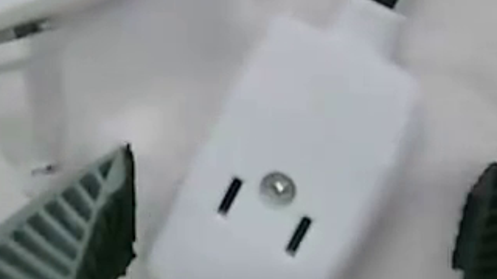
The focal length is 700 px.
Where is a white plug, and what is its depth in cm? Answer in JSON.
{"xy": [284, 191], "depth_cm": 10.7}
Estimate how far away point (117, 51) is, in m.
0.136
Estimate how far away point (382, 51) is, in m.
0.105
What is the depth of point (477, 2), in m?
0.117
